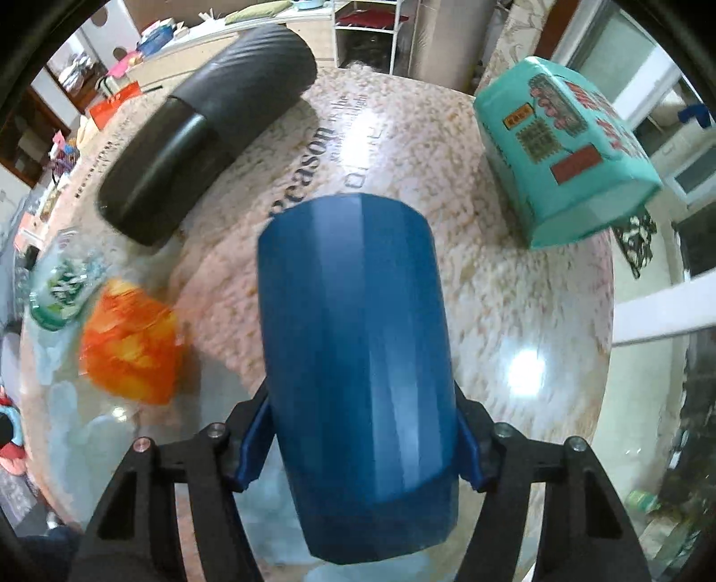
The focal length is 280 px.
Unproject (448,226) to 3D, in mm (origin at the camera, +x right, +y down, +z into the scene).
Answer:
(55, -49, 162)

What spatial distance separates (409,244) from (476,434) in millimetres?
63

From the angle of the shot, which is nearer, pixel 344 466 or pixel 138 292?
pixel 344 466

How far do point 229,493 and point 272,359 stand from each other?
43 mm

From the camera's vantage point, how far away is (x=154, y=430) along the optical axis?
0.444 ft

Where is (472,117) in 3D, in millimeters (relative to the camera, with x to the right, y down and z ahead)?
(97, -161, 183)

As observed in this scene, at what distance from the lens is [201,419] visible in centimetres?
13.9

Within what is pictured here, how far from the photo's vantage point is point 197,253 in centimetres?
15.9

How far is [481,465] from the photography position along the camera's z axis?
63 millimetres

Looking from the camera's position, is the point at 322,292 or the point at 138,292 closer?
the point at 322,292

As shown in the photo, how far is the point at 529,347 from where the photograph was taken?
0.482 ft

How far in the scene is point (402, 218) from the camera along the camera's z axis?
0.083 meters

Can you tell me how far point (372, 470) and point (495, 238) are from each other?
0.155 metres

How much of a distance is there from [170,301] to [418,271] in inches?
6.38

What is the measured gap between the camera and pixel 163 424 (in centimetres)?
13.7

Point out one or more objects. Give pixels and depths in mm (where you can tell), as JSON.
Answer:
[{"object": "orange packet", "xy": [130, 345], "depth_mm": 94}, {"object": "green-labelled bottle", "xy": [63, 287]}, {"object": "blue cup", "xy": [363, 372], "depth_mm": 69}, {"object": "black flask", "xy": [202, 134], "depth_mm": 119}, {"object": "teal box", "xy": [564, 157], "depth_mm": 88}]

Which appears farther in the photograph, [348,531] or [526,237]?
[526,237]

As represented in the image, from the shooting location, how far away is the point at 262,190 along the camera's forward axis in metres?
0.167
